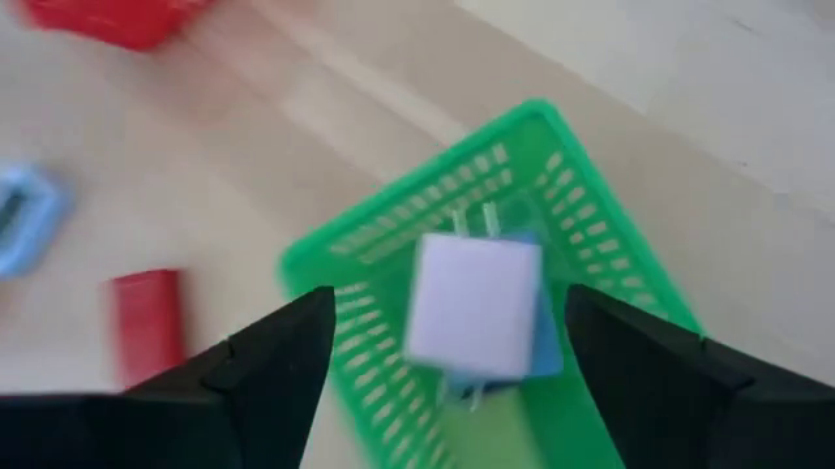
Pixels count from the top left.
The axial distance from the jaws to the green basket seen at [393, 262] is 3.1 inches.
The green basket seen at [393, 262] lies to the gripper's left.
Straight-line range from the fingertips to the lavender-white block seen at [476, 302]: 1.2 inches.
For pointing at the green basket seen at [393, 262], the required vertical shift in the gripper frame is down.
